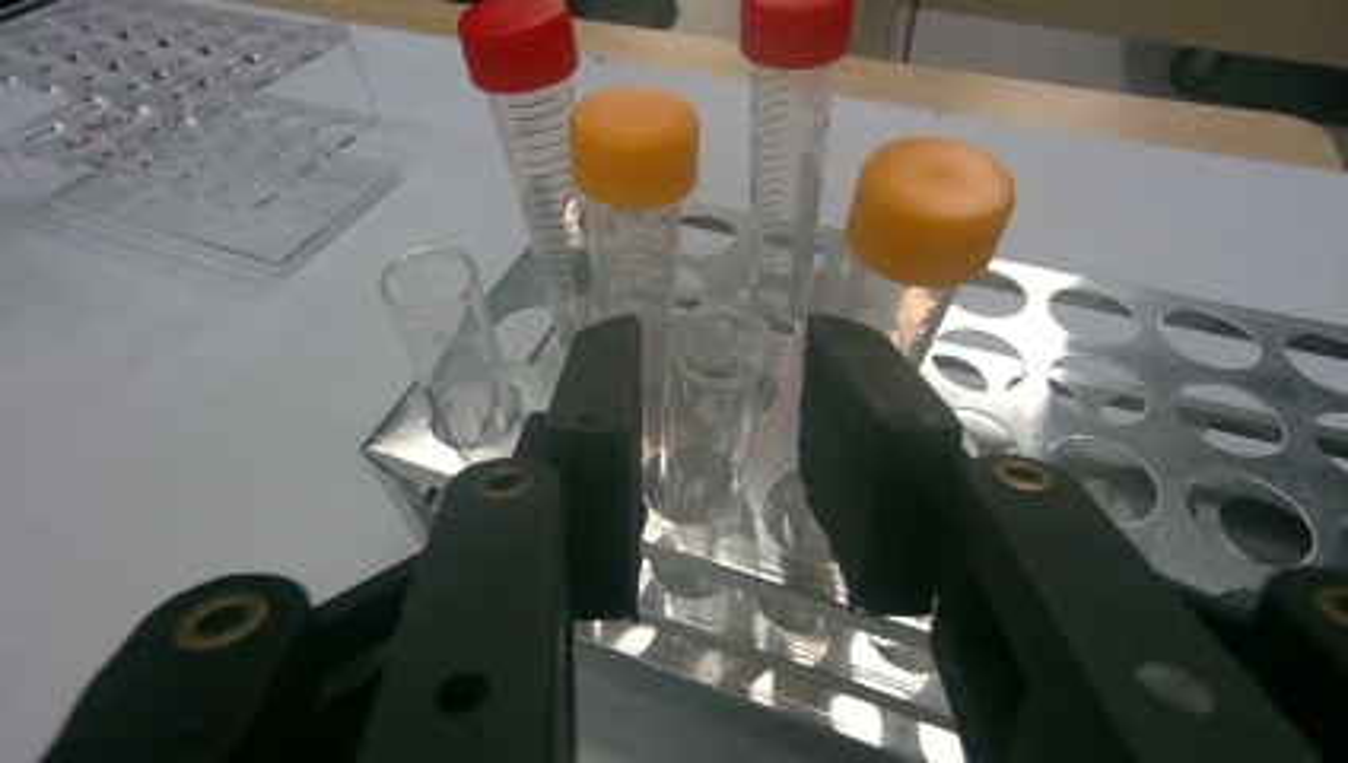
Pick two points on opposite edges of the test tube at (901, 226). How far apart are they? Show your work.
True span ≈ 1.9 cm
Opposite edges: (855, 195), (974, 275)
Span in pixels = √((974 − 855)² + (275 − 195)²) = 143 px
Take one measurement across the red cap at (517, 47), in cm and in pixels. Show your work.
True span ≈ 2.0 cm
Opposite edges: (462, 47), (573, 47)
Span in pixels = 573 − 462 = 111 px
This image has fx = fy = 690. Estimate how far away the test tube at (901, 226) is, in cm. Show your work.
Depth = focal length × true span / span in pixels = 690 × 1.9 / 143 = 9.2 cm
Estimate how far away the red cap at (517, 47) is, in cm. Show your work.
Depth = focal length × true span / span in pixels = 690 × 2.0 / 111 = 12.4 cm
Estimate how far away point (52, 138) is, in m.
0.305
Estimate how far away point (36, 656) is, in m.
0.183
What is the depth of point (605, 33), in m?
0.501
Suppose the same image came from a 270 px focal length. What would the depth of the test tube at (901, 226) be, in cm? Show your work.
Depth = focal length × true span / span in pixels = 270 × 1.9 / 143 = 3.6 cm
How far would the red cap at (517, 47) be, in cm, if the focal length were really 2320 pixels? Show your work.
Depth = focal length × true span / span in pixels = 2320 × 2.0 / 111 = 41.8 cm
